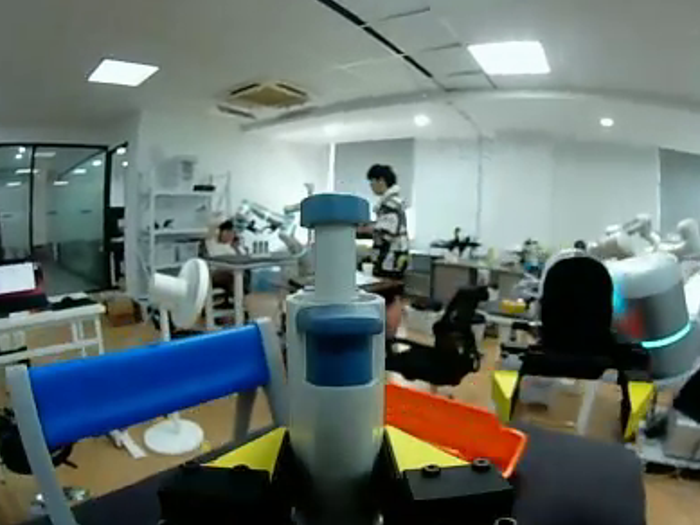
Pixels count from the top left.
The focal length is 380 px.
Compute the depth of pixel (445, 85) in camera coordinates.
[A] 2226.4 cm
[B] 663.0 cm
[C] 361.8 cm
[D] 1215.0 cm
C
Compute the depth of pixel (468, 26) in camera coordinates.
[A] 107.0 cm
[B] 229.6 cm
B
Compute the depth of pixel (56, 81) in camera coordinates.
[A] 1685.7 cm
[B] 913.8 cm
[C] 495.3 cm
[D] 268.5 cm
D
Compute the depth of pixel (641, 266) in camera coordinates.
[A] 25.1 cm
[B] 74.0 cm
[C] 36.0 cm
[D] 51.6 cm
C
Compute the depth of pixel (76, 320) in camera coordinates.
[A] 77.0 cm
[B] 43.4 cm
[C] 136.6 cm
C
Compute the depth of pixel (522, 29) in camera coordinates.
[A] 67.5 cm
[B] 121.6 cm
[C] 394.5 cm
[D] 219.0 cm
D
